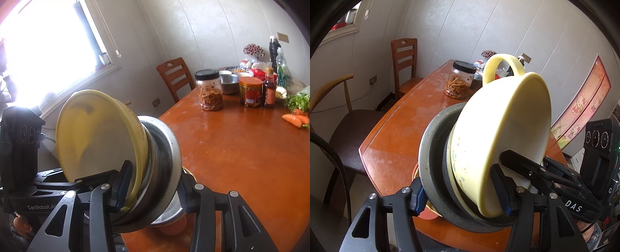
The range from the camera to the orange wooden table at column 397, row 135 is 259 millimetres.
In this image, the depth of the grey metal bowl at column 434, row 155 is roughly 93 millimetres.
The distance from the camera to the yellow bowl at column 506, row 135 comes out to 127 millimetres.
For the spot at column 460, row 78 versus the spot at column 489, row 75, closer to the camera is the spot at column 489, row 75.
